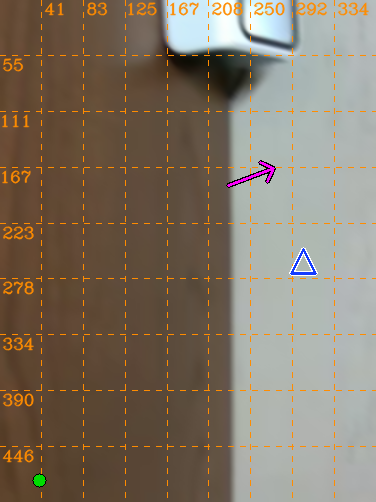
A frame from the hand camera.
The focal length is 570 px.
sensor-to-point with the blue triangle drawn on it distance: 55.5 cm
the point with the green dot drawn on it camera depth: 34.7 cm
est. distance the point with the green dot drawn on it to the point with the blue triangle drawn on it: 32.0 cm
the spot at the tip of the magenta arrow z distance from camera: 57.4 cm
